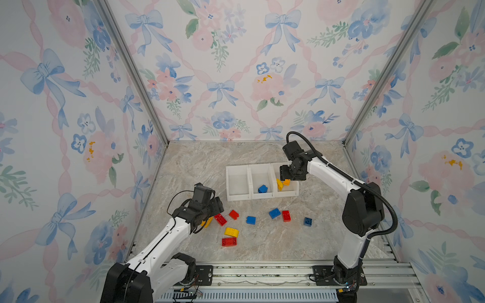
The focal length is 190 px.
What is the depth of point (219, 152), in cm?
118.0
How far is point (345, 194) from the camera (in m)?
0.53
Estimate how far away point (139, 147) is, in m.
0.98
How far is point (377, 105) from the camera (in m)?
0.99
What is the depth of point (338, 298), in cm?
71.2
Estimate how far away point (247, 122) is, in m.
1.16
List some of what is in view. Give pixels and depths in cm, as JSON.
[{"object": "dark blue lego brick", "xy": [308, 222], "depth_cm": 87.9}, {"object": "small red lego brick", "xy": [234, 214], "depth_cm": 91.8}, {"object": "red lego brick", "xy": [227, 241], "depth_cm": 82.5}, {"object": "blue lego brick", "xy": [250, 220], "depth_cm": 90.8}, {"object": "yellow lego brick", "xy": [234, 232], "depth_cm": 85.5}, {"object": "aluminium mounting rail", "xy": [231, 283], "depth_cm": 74.1}]
